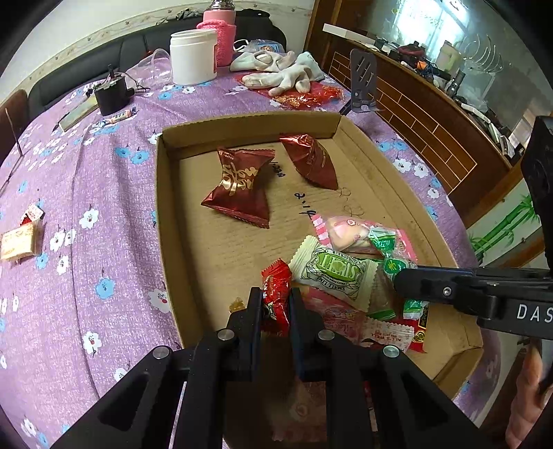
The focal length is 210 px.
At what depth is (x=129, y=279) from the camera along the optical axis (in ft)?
0.43

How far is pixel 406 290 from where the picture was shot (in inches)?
4.41

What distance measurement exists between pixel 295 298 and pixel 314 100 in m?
0.30

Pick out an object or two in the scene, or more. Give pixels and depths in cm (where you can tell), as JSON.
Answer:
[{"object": "small red-wrapped candy", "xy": [277, 294], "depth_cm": 11.1}, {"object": "small pale packet", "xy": [19, 242]}, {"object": "tabletop", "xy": [86, 173]}, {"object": "white-and-green packet", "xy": [331, 273], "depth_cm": 12.1}, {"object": "shallow cardboard tray", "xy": [162, 207], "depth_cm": 13.1}, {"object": "white jar", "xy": [194, 57]}]

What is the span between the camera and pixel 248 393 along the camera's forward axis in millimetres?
108

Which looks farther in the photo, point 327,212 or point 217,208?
point 327,212

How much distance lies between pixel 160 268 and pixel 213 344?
3.69 inches

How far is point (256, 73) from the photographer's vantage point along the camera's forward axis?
0.970ft

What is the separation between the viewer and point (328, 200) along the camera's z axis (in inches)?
7.45

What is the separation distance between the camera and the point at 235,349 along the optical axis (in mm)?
74

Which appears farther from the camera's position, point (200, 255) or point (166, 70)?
point (166, 70)

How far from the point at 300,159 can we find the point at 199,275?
12.2cm

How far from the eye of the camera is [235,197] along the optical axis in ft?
0.50

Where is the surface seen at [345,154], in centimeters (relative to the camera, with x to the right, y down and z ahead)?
(8.8, -10.2, 23.3)

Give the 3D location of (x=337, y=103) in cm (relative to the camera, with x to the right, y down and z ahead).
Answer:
(10.2, -21.3, 27.7)

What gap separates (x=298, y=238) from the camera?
16.5 centimetres
